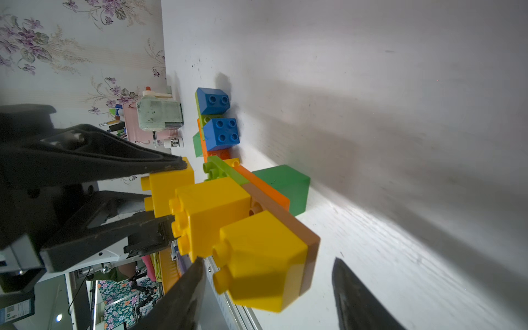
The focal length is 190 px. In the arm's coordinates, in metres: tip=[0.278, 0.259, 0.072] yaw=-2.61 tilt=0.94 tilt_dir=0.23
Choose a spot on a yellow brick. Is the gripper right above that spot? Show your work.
Yellow brick: at (209, 204)
Going straight down, the gripper lands at: (340, 225)
Error right in the image ≈ -0.028 m
Error up in the image ≈ 0.028 m
Image right, in the arm's axes = (cos(yaw), sin(yaw)) = (cos(-2.61), sin(-2.61)) = (-0.862, -0.507)
Image up, in the arm's axes = (-sin(yaw), cos(yaw)) = (0.507, -0.862)
Move = error right · image right + error up · image up = -0.028 · (-0.862, -0.507) + 0.028 · (0.507, -0.862) = (0.038, -0.010) m
Target = tip + move = (0.278, 0.259) + (0.038, -0.010) = (0.316, 0.249) m
Distance to move = √(0.038² + (-0.010)²) = 0.039 m
Lined up (within 0.02 m)? 0.039 ≥ 0.02, so no
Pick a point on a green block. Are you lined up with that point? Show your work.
Green block: at (217, 170)
Going straight down, the gripper lands at: (340, 225)
Error right in the image ≈ -0.071 m
Error up in the image ≈ 0.034 m
Image right, in the arm's axes = (cos(yaw), sin(yaw)) = (cos(-2.61), sin(-2.61)) = (-0.862, -0.507)
Image up, in the arm's axes = (-sin(yaw), cos(yaw)) = (0.507, -0.862)
Move = error right · image right + error up · image up = -0.071 · (-0.862, -0.507) + 0.034 · (0.507, -0.862) = (0.078, 0.007) m
Target = tip + move = (0.278, 0.259) + (0.078, 0.007) = (0.356, 0.266) m
Distance to move = √(0.078² + 0.007²) = 0.078 m
Lined up (within 0.02 m)? 0.078 ≥ 0.02, so no
